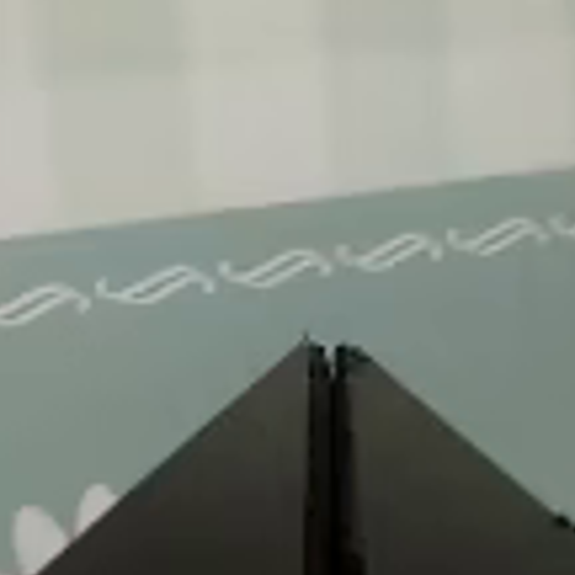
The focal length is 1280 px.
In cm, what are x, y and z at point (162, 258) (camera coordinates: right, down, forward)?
(-3.4, -0.8, 35.4)

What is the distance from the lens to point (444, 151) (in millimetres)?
375

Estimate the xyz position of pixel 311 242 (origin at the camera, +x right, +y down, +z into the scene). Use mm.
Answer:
(7, -13, 366)

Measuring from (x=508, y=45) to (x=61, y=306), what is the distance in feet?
0.497

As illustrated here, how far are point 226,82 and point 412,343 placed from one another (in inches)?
3.73

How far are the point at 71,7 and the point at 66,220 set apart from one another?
2.24 inches

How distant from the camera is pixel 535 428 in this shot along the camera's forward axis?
396 mm

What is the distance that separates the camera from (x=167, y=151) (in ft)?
1.151

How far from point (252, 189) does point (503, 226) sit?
7.9cm

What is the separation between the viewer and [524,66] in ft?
1.247

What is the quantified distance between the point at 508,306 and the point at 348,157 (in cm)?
6.9

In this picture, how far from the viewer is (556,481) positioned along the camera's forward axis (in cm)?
40.0

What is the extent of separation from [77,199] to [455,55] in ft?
0.388

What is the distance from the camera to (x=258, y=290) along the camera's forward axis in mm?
363

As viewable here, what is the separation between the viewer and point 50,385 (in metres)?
0.349

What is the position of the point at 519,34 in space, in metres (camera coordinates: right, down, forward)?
(0.070, -0.076, 0.379)

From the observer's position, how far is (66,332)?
0.349 m

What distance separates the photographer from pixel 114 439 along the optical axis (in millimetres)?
357
